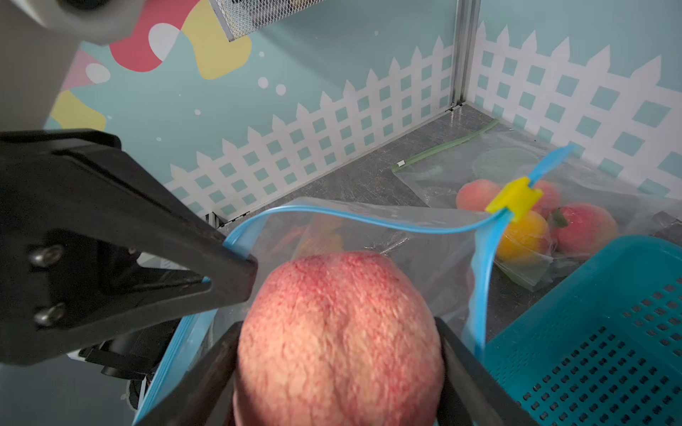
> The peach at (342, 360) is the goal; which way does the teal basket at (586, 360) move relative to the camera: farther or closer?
closer
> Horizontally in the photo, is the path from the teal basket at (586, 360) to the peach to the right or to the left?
left
